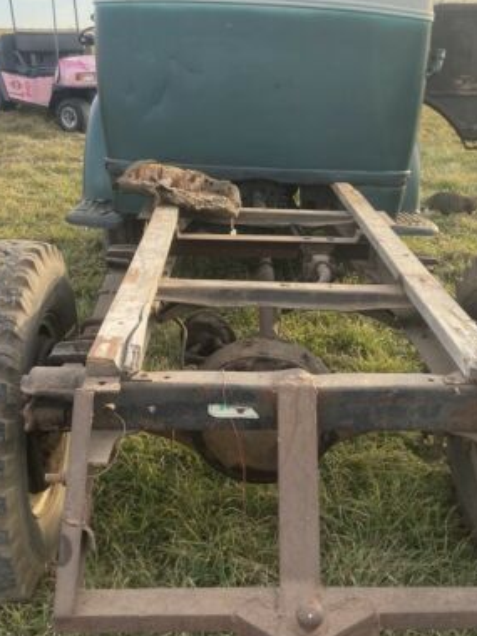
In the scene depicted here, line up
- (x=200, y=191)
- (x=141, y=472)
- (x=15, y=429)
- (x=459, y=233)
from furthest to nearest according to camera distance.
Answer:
(x=459, y=233), (x=200, y=191), (x=141, y=472), (x=15, y=429)

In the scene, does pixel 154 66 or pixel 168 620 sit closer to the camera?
pixel 168 620

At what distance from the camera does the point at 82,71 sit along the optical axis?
39.9ft

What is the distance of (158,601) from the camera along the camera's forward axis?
193cm

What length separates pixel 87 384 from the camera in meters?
2.06

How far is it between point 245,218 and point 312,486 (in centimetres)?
214

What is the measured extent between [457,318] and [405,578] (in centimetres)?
88

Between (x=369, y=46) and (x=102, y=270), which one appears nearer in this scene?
(x=369, y=46)

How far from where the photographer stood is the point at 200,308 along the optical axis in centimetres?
324

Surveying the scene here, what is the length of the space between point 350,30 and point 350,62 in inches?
6.0

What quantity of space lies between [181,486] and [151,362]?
3.39ft

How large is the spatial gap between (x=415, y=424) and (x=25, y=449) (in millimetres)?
1147

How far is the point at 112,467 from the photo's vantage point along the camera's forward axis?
3.21 m

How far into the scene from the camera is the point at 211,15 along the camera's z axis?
3865mm

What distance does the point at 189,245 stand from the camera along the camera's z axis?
11.9 feet

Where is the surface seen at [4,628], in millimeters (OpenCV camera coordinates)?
(-680, 901, 2424)

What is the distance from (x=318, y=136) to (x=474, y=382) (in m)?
2.32

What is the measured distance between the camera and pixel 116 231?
4753mm

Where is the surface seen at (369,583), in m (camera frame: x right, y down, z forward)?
(0.42, 0.85, 2.63)

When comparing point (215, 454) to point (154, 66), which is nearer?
point (215, 454)

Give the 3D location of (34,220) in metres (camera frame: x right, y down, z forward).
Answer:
(-1.88, -0.91, 7.46)

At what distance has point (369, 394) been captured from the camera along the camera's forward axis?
2.10 meters

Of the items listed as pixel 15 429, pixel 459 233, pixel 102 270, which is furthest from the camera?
pixel 459 233
